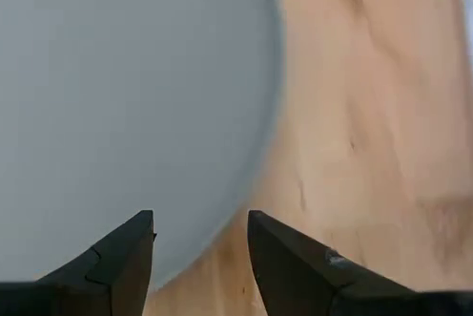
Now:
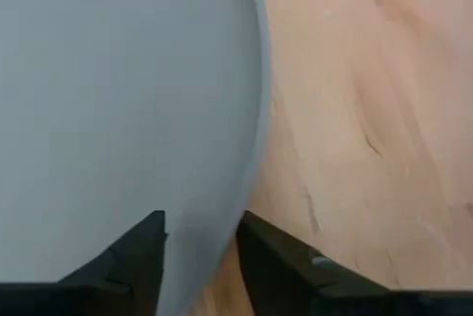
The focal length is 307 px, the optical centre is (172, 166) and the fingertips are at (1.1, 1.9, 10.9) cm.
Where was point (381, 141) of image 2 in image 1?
[361, 142]
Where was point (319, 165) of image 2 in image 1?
[313, 162]
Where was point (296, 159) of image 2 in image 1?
[295, 156]
